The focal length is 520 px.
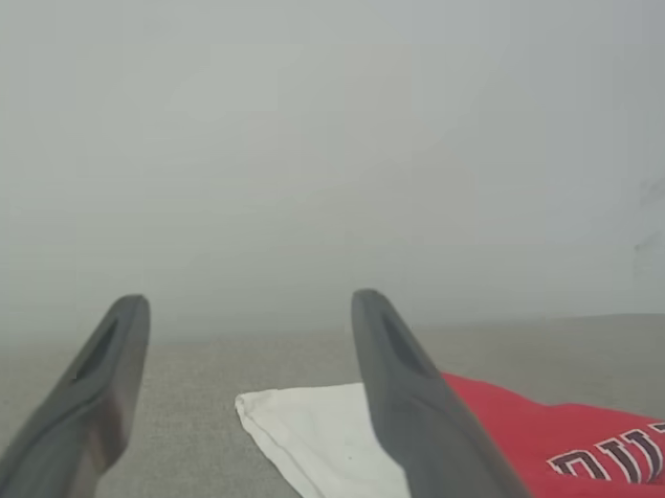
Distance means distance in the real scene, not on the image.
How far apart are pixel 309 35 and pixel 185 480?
0.434 meters

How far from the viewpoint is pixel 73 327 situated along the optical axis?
556 mm

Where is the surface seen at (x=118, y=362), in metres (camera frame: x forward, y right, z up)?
(0.082, -0.036, -0.019)

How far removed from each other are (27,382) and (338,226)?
0.382m

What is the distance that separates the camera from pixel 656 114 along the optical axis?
0.731 metres

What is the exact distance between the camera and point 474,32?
23.34 inches

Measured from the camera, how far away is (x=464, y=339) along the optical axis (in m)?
0.499

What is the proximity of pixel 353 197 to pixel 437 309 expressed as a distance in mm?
223

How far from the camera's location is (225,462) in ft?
0.998

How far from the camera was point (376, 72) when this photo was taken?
56.9 cm

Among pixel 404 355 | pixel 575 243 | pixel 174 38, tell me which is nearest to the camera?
pixel 404 355

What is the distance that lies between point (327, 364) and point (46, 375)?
22.3cm

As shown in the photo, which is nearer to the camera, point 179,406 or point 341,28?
point 179,406

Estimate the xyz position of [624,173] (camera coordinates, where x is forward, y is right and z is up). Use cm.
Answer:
(75.3, 40.3, 10.5)

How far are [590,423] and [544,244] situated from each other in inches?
18.24

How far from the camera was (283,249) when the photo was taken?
2.006ft

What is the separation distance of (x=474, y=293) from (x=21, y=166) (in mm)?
592

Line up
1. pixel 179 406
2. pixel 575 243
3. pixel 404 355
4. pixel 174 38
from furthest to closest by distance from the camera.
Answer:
1. pixel 575 243
2. pixel 174 38
3. pixel 179 406
4. pixel 404 355

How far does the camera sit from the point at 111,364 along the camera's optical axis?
0.080 m

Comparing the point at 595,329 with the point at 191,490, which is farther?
the point at 595,329

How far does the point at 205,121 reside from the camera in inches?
20.63

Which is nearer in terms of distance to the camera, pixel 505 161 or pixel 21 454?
pixel 21 454

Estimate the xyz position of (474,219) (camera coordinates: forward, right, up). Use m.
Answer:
(0.694, 0.184, 0.038)
